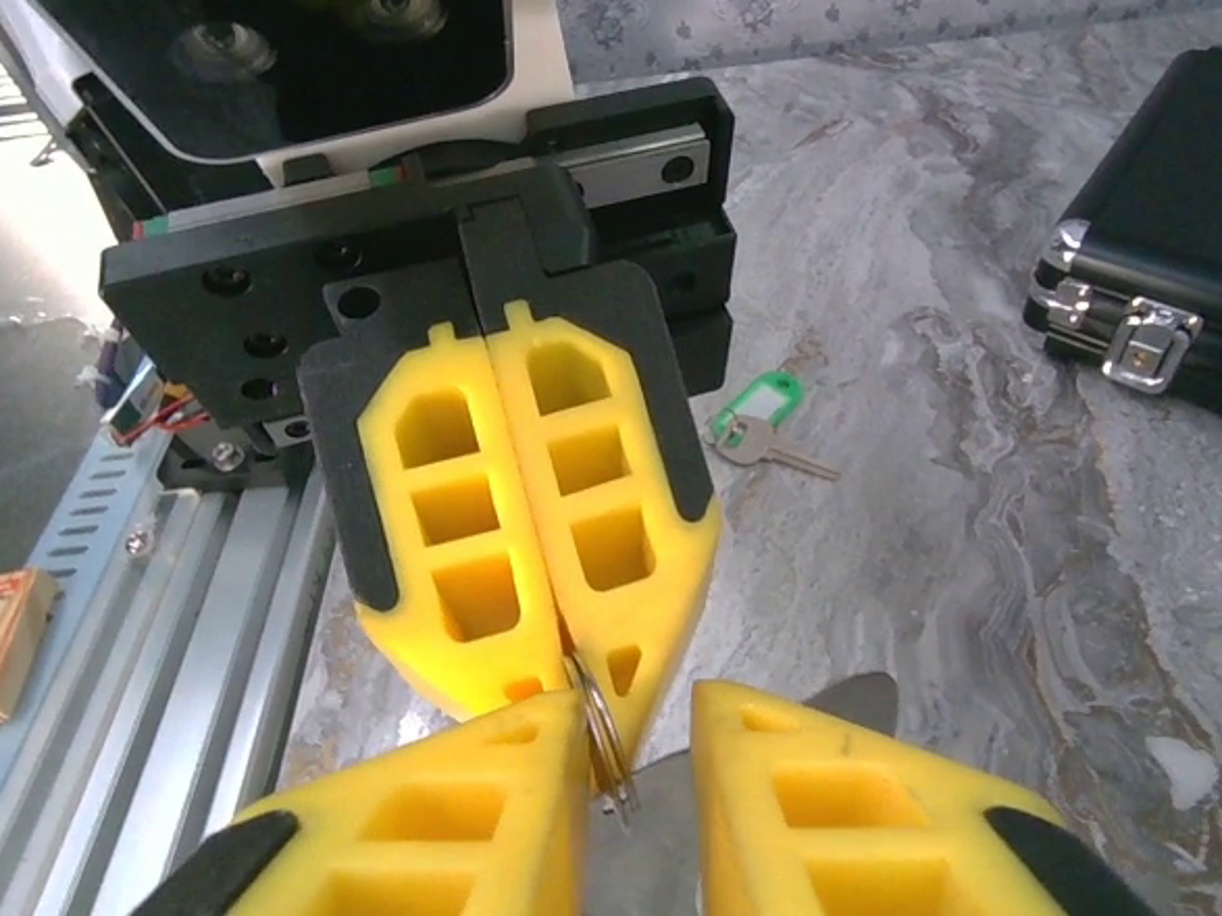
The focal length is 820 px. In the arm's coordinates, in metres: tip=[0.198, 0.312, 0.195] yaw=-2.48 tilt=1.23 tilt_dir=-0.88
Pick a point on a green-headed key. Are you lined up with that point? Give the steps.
Green-headed key: at (765, 409)
Spot straight below the gripper: (648, 758)
Gap right in the picture ≈ 0.047 m
Gap up in the picture ≈ 0.221 m
Picture right, in the arm's axes = (cos(yaw), sin(yaw)) = (cos(-2.48), sin(-2.48)) = (-0.789, -0.614)
Picture up, in the arm's axes = (-sin(yaw), cos(yaw)) = (0.614, -0.789)
Move = gap right × picture right + gap up × picture up = 0.047 × (-0.789, -0.614) + 0.221 × (0.614, -0.789) = (0.099, -0.203) m
New position = tip + move = (0.198, 0.312) + (0.099, -0.203) = (0.297, 0.109) m
Length of the move = √(0.099² + (-0.203)²) = 0.226 m
Lined up (within 0.02 m)? 0.226 ≥ 0.02, so no
